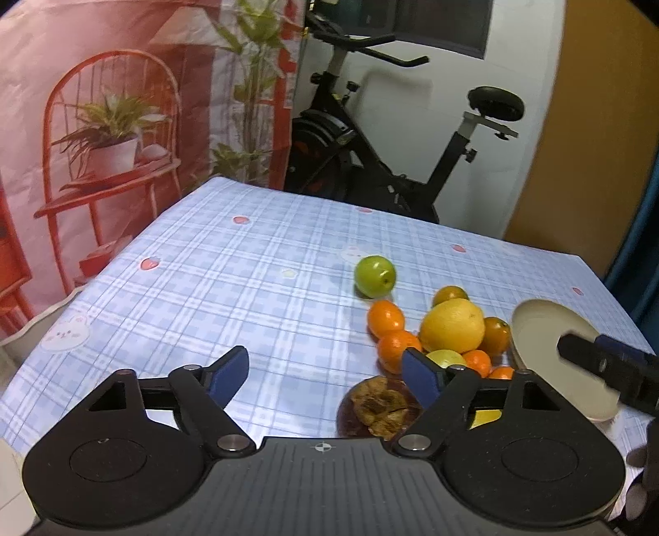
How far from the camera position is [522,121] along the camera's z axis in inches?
39.33

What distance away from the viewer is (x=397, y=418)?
0.17 m

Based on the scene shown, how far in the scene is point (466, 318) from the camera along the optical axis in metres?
0.26

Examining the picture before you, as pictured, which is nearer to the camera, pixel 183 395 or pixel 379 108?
pixel 183 395

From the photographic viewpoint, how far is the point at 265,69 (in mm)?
890

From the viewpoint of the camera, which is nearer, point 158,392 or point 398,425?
point 158,392

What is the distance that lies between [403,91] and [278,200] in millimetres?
1072

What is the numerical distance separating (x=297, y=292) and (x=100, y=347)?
218 mm

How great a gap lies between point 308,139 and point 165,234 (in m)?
0.99

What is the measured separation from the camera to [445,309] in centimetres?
26.9

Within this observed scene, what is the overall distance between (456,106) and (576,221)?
0.81 m

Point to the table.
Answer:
(230, 289)

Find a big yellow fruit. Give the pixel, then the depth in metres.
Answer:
(452, 326), 0.258 metres

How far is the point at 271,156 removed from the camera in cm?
113.5

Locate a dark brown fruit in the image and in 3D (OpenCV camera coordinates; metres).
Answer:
[377, 406], at (0.032, 0.078, 0.176)

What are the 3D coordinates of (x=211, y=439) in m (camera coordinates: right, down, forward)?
(-0.026, 0.037, 0.060)

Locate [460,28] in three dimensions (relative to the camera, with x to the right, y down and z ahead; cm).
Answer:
(62.4, -114.7, 96.5)

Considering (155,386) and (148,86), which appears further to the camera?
(148,86)

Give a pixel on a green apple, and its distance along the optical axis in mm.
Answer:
[375, 275], 326 mm

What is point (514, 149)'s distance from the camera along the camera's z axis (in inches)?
42.43

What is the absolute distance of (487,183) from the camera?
1208mm
